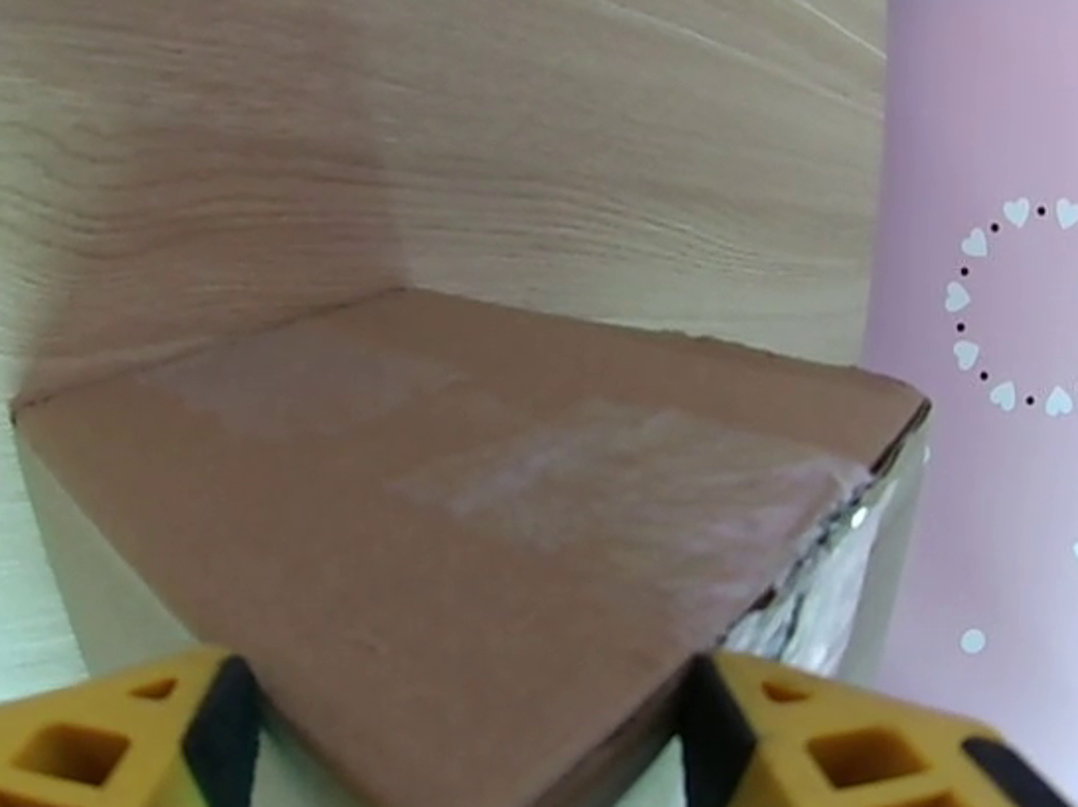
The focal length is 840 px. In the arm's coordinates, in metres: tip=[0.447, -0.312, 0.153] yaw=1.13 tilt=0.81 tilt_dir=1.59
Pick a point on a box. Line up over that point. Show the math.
Box: pixel (466, 523)
Spot straight below the gripper: (481, 690)
Error right in the picture ≈ 0.022 m
Error up in the picture ≈ 0.007 m
Picture right, in the arm's axes = (cos(yaw), sin(yaw)) = (cos(1.13), sin(1.13)) = (0.427, 0.904)
Picture up, in the arm's axes = (-sin(yaw), cos(yaw)) = (-0.904, 0.427)
Move = error right × picture right + error up × picture up = 0.022 × (0.427, 0.904) + 0.007 × (-0.904, 0.427) = (0.003, 0.023) m
Goal = tip + move = (0.447, -0.312) + (0.003, 0.023) = (0.450, -0.289) m
Length of the move = √(0.003² + 0.023²) = 0.023 m
Lined up before moving (within 0.02 m)? 0.023 ≥ 0.02, so no
